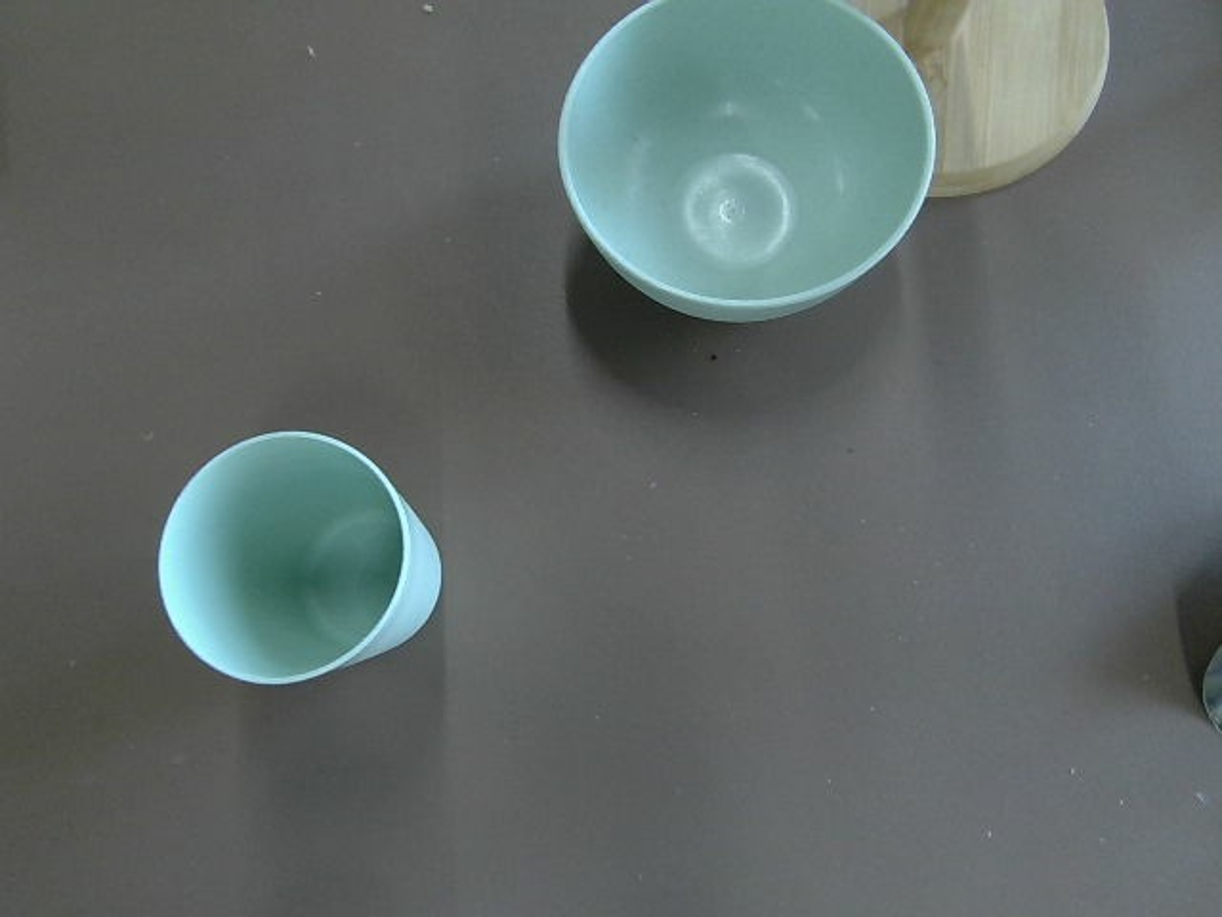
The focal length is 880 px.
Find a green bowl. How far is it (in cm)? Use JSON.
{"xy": [749, 138], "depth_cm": 36.6}
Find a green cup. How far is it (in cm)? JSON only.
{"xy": [298, 568], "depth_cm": 34.1}
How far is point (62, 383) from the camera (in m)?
0.375
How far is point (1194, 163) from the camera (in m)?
0.366
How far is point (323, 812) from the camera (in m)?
0.328
